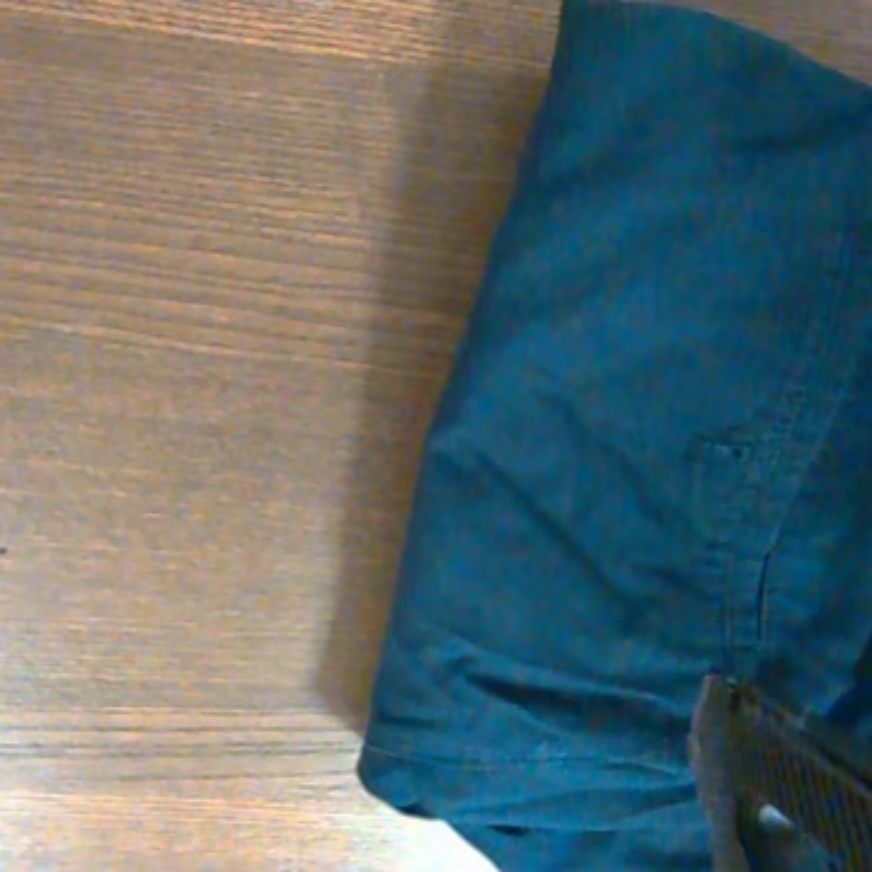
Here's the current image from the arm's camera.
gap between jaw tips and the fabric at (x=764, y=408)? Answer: 21.1 cm
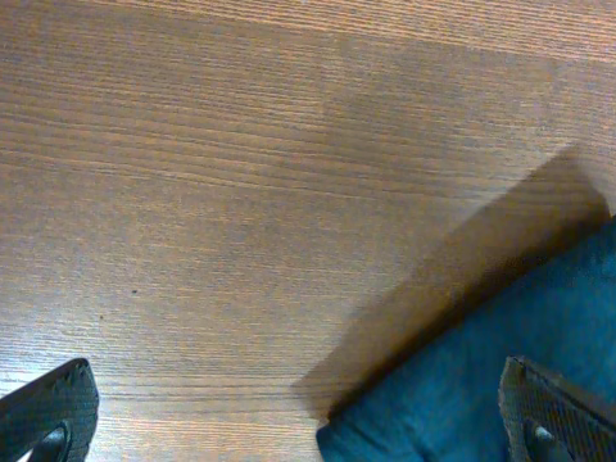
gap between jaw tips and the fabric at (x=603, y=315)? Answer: 24.0 cm
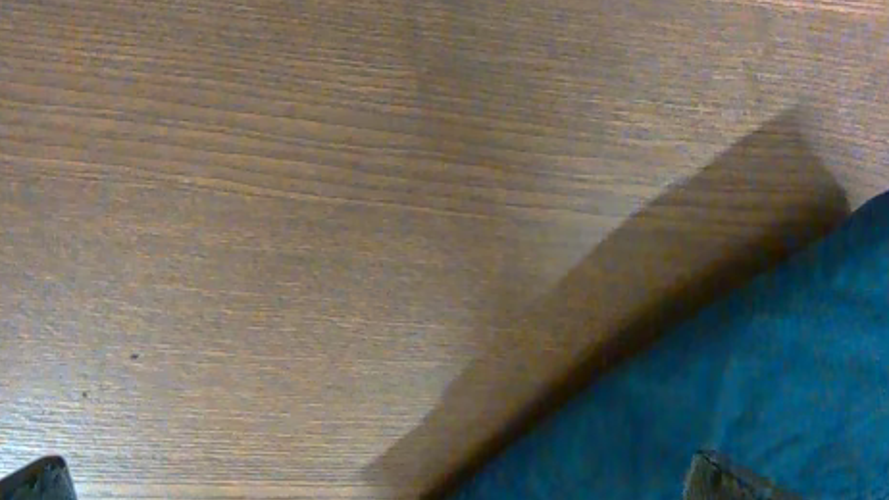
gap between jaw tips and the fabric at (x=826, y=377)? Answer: 25.2 cm
